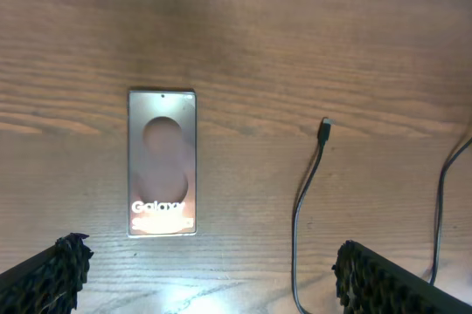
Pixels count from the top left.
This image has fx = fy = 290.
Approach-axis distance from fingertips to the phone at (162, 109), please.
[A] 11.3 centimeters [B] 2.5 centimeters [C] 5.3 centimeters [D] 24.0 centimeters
D
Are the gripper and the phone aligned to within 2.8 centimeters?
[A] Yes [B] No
B
